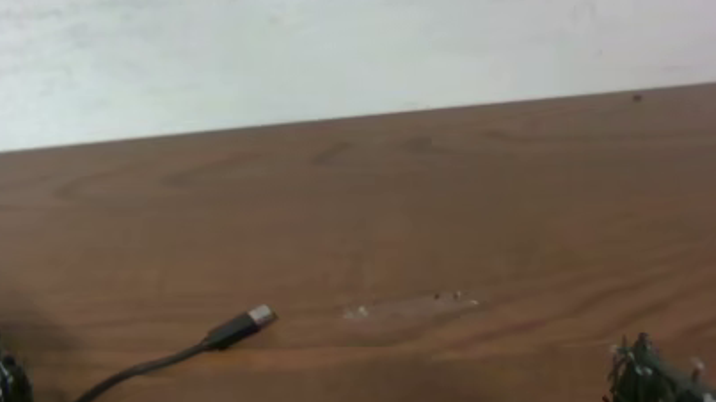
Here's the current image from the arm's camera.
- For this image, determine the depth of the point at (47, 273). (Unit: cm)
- 41.5 cm
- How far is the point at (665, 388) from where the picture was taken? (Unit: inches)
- 3.3 in
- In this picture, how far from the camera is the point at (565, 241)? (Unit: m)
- 0.400 m
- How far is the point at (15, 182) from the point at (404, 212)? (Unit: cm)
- 39.4 cm
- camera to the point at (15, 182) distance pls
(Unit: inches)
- 21.7 in
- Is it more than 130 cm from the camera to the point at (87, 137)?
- no
